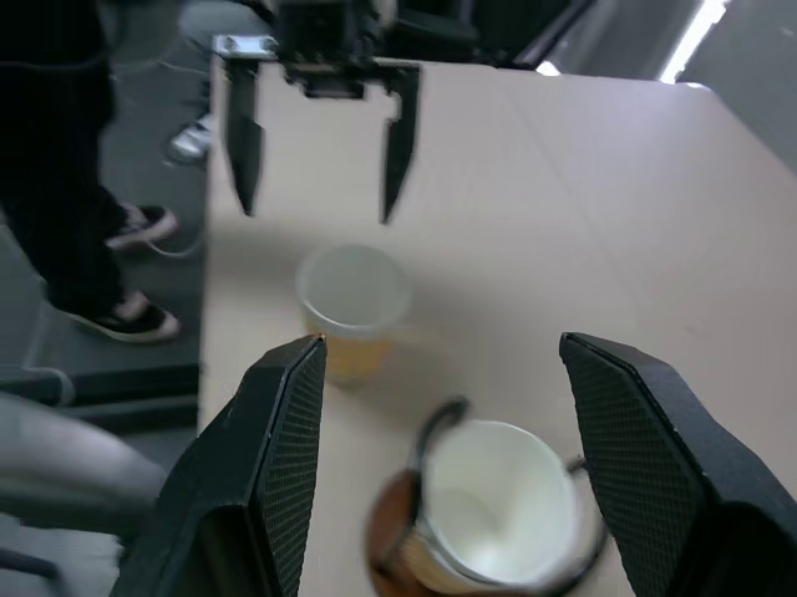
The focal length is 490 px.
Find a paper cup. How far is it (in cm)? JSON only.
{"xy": [355, 292], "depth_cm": 36.2}
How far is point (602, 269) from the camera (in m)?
0.503
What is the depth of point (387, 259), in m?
0.341
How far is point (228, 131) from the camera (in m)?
0.254
